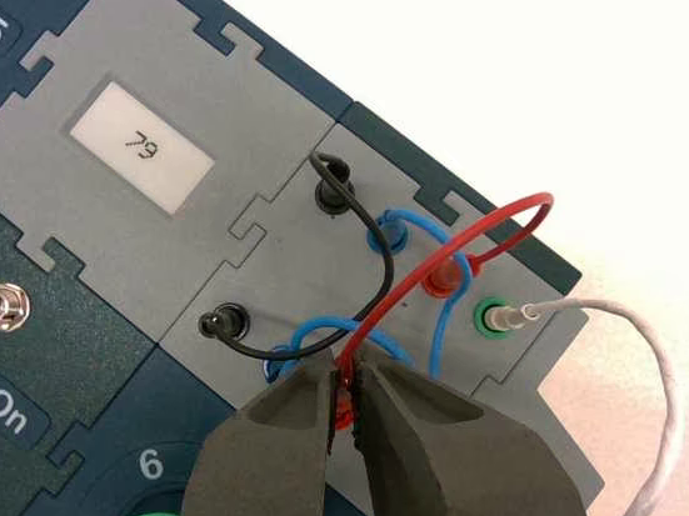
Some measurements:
Input: Looking at this photo, what's the depth of the green socket located at (x=494, y=316)? Reply in plain English.
Output: 17.0 cm, roughly.
Input: So how far away from us is the spot at pixel (x=78, y=235) in this picture? Reply in plain English.
Output: About 17.9 cm.
Input: quick q: the spot at pixel (x=1, y=361) under 10 cm from the cam? Yes or no?
Output: no
